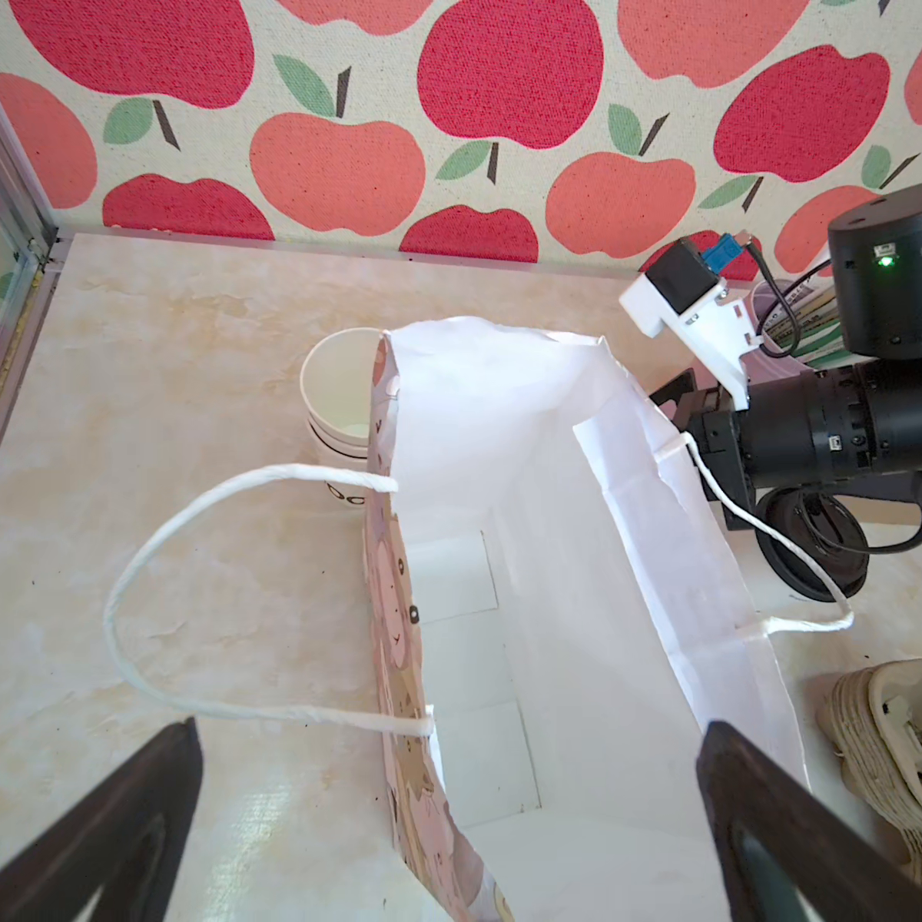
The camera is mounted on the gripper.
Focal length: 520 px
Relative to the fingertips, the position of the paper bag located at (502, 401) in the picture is higher.
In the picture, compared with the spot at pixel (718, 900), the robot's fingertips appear higher.
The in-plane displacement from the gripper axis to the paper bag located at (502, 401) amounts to 0.035 m to the right and 0.022 m down.
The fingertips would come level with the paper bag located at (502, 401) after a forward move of 0.215 m.
